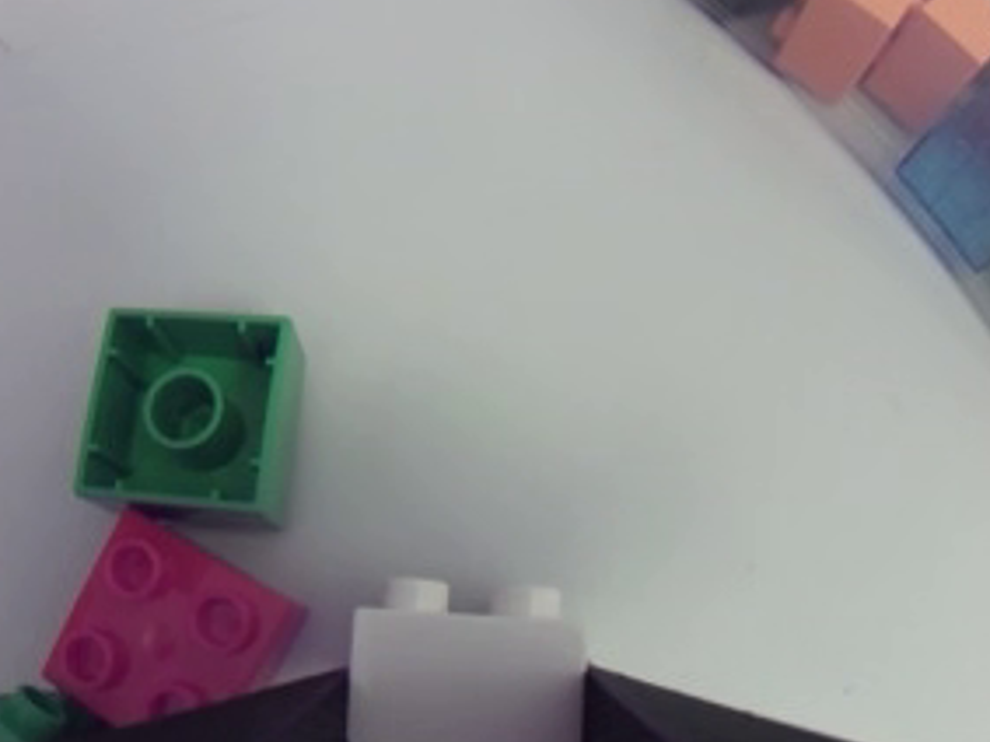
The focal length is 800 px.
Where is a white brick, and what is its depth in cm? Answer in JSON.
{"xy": [467, 631], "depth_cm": 10.0}
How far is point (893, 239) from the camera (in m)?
0.16
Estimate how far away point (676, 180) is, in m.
0.16
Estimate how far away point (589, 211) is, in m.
0.15
